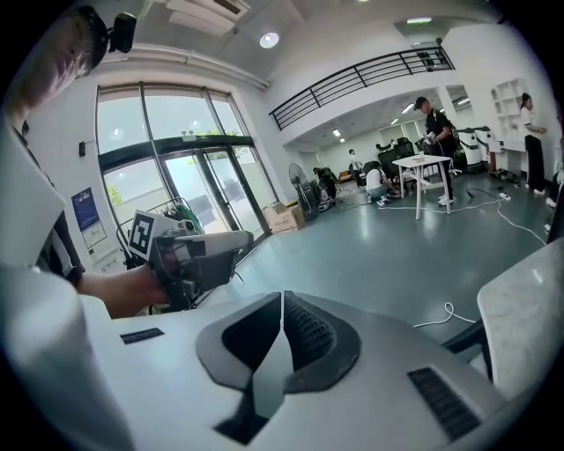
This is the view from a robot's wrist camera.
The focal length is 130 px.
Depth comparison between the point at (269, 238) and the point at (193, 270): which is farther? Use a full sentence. Between the point at (269, 238) and the point at (193, 270), the greater distance from the camera belongs to the point at (269, 238).
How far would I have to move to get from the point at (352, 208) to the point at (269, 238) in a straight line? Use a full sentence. The actual distance between the point at (352, 208) and the point at (269, 238) is close to 1.99 m.
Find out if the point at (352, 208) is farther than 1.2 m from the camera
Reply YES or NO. YES
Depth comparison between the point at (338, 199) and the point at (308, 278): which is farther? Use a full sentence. Measured from the camera, the farther of the point at (338, 199) and the point at (308, 278) is the point at (338, 199).
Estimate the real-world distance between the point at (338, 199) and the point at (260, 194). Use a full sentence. The estimated distance from the point at (260, 194) to the point at (338, 199) is 2.32 m.
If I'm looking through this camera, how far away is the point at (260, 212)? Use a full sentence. From the lens, the point at (260, 212) is about 2.99 m away.
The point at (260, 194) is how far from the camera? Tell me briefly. The camera depth at the point at (260, 194) is 3.20 m.
